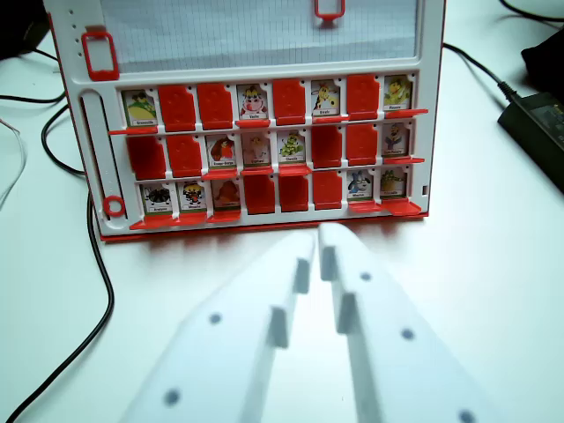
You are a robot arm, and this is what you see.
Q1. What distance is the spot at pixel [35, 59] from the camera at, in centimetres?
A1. 42.4 centimetres

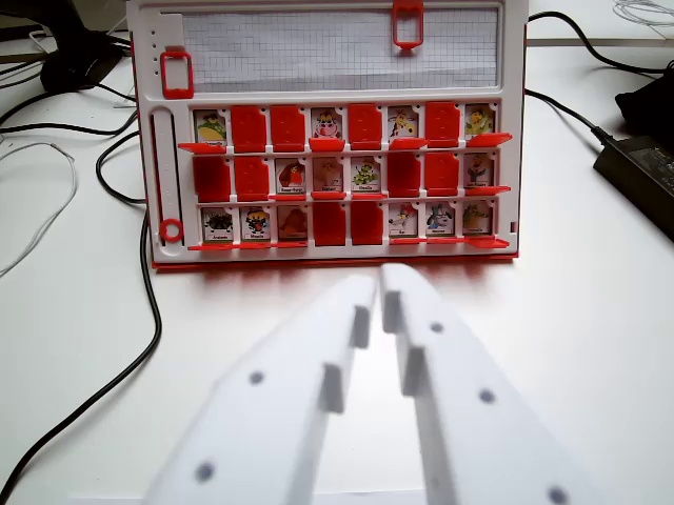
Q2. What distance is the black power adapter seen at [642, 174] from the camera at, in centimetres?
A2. 34.6 centimetres

